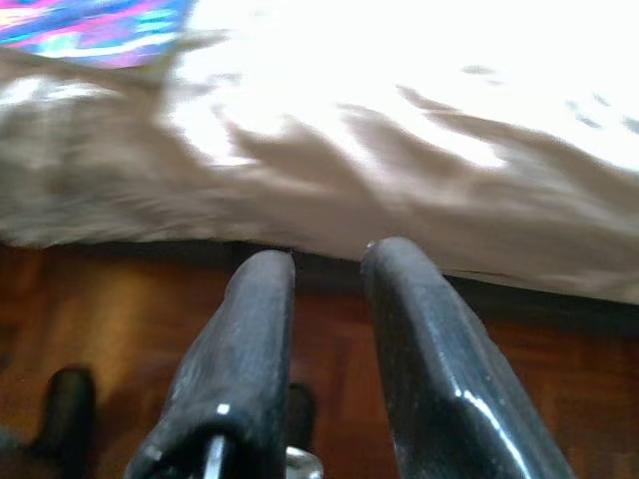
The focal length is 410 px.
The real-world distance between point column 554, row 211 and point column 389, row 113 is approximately 13.5 cm.
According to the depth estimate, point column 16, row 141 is 25.9 cm from the camera.
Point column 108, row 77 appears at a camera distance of 24.3 cm.
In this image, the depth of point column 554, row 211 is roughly 27.2 cm.
